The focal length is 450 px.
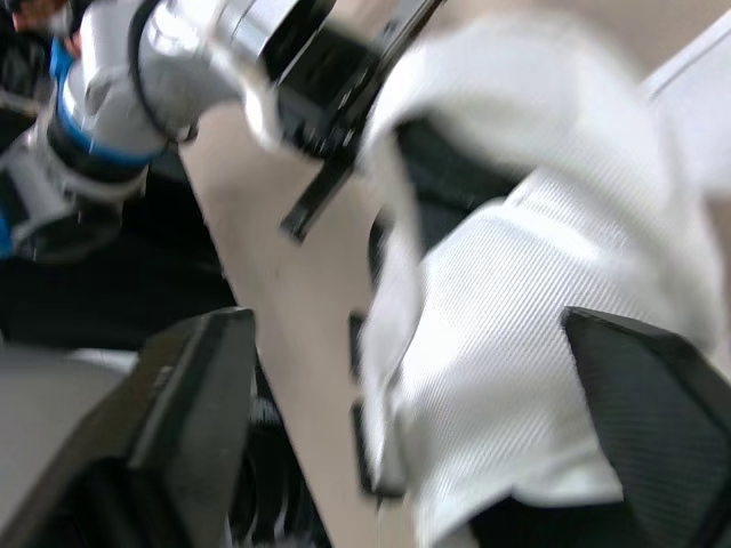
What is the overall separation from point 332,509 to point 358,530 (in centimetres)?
1.9

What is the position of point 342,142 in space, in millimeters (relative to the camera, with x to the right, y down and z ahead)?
(-11, -55, 185)

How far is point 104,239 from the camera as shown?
31.8cm

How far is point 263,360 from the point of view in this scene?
0.278 metres

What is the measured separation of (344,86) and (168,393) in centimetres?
14.0

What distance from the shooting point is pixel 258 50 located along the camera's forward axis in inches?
6.48

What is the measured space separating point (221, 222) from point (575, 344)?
0.940ft

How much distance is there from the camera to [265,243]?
0.292m

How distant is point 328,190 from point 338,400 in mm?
109

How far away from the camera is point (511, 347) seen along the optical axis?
0.111 metres

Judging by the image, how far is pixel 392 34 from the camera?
18.2 centimetres

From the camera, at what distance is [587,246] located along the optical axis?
0.105 m

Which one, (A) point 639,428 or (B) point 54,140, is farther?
(B) point 54,140

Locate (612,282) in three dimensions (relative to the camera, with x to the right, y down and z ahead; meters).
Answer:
(0.056, 0.002, 0.101)

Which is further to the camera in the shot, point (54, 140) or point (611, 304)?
point (54, 140)

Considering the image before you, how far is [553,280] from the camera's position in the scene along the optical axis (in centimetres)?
10.9

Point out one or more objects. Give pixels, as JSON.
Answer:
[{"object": "mesh", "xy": [513, 341]}]

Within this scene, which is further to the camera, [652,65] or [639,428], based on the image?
[652,65]
